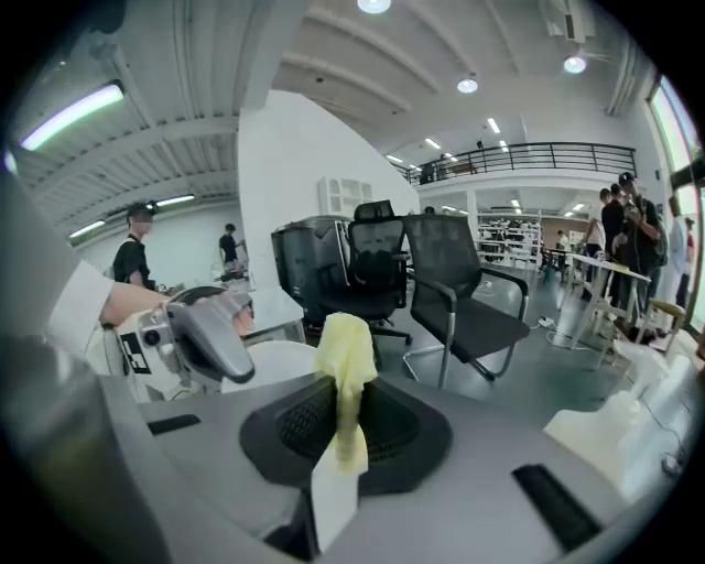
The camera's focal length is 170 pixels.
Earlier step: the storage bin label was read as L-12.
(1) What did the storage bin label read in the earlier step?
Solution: The storage bin label read L-12.
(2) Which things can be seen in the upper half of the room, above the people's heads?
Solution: Ceiling lights, ceiling beams and a balcony with a dark railing can be seen.
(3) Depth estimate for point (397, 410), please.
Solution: Approximately 0.06 meters.
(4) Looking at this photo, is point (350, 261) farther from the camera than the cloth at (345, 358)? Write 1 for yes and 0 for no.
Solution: 1
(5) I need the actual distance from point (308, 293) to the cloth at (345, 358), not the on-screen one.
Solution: Approximately 1.35 meters.
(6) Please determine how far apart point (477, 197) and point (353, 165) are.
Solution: Approximately 4.57 meters.
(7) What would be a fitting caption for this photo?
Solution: A fisheye view of a busy indoor workspace, seen past a gripper.
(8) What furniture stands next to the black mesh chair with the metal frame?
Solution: Another black office chair stands next to it.
